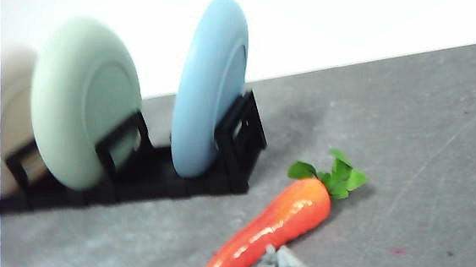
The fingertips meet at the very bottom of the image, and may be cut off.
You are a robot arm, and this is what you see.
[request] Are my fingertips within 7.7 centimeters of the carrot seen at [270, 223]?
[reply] no
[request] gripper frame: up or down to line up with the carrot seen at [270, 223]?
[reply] down
